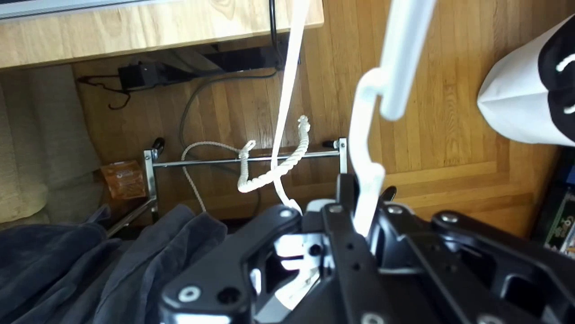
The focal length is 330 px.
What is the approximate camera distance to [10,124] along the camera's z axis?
0.847m

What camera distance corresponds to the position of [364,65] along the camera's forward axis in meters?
1.272

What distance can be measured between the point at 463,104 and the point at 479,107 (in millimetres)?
68

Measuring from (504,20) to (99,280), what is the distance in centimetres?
154.9

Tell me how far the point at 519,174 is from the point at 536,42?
556 mm

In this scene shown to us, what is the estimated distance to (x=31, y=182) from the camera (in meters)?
0.900

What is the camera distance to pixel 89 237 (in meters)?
0.658

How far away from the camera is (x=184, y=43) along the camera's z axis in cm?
55.6

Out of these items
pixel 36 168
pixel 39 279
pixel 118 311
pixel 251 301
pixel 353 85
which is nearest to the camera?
pixel 251 301

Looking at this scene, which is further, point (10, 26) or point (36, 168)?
point (36, 168)

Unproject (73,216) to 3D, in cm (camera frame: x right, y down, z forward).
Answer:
(-72.3, 17.9, 110.5)

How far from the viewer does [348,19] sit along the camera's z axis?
1241mm

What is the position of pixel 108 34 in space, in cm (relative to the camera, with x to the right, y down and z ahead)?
(-30.3, -21.5, 55.1)

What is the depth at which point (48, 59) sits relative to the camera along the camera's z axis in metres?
0.557

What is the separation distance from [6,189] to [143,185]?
478 millimetres

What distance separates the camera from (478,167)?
53.71 inches

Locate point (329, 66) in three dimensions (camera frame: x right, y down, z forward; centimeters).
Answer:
(15.6, -36.9, 126.6)

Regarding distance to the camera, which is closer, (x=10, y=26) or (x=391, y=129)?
(x=10, y=26)

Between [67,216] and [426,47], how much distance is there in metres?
1.410

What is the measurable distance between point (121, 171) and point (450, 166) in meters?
1.316

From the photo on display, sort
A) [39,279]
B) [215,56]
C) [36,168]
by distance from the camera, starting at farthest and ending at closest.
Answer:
[215,56]
[36,168]
[39,279]

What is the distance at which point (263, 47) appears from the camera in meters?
1.113

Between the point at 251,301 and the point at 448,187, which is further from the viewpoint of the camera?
the point at 448,187
